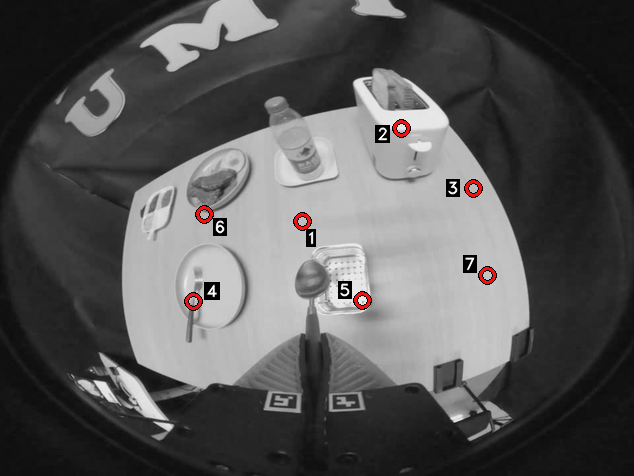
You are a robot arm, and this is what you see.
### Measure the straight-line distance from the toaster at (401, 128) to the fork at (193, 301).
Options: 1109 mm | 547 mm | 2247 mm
547 mm

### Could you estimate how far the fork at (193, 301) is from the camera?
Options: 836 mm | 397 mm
397 mm

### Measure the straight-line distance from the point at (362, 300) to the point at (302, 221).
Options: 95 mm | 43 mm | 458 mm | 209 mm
209 mm

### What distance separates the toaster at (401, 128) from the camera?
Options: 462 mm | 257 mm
257 mm

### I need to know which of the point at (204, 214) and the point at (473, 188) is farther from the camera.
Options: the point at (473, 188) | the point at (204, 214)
the point at (204, 214)

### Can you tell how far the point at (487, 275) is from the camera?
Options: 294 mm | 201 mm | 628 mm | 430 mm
294 mm

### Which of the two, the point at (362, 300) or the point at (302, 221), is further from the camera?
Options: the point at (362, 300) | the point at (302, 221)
the point at (302, 221)

